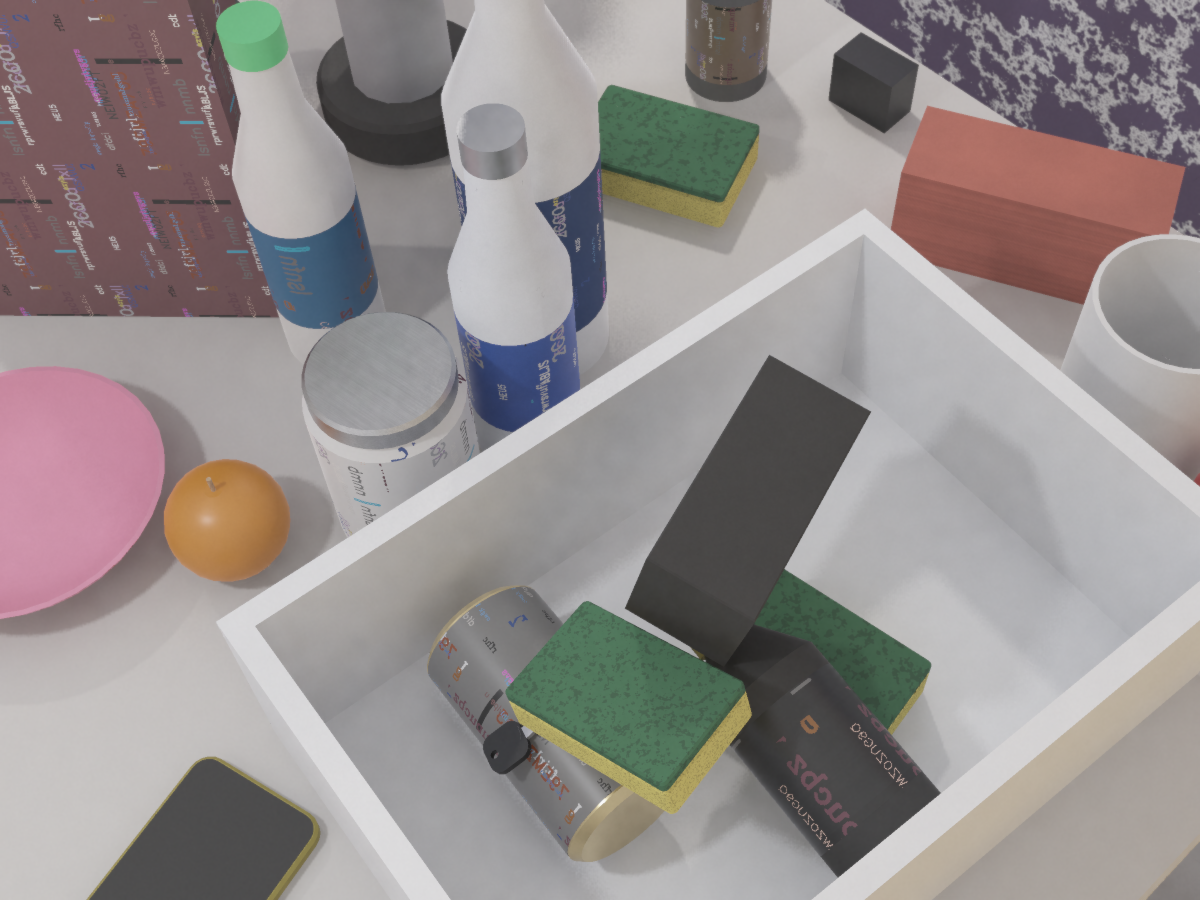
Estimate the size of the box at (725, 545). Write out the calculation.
True size ≈ 12.9 cm
Edge pixels: (674, 637), (818, 383)
Apparent size = √((818 - 674)² + (637 - 383)²) = 292 px
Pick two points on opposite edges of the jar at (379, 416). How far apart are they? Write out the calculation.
True size ≈ 7.8 cm
Edge pixels: (312, 440), (467, 386)
Apparent size = √((467 - 312)² + (440 - 386)²) = 164 px
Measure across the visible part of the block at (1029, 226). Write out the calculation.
True size ≈ 8.8 cm
Edge pixels: (1015, 286), (1051, 135)
Apparent size = √((1051 - 1015)² + (286 - 135)²) = 155 px
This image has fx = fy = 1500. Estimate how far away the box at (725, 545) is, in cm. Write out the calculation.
Depth = focal length · true size / apparent size = 1500 · 12.9 / 292 = 66.3 cm
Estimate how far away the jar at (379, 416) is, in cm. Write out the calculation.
Depth = focal length · true size / apparent size = 1500 · 7.8 / 164 = 71.3 cm
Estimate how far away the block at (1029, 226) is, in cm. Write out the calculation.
Depth = focal length · true size / apparent size = 1500 · 8.8 / 155 = 85.2 cm
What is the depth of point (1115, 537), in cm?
72.0
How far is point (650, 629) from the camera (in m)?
0.768
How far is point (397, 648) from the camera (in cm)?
74.1
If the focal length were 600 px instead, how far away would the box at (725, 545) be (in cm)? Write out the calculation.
Depth = focal length · true size / apparent size = 600 · 12.9 / 292 = 26.5 cm
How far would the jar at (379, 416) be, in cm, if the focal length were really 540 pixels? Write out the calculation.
Depth = focal length · true size / apparent size = 540 · 7.8 / 164 = 25.7 cm
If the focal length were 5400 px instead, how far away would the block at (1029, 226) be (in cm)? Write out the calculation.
Depth = focal length · true size / apparent size = 5400 · 8.8 / 155 = 306.6 cm
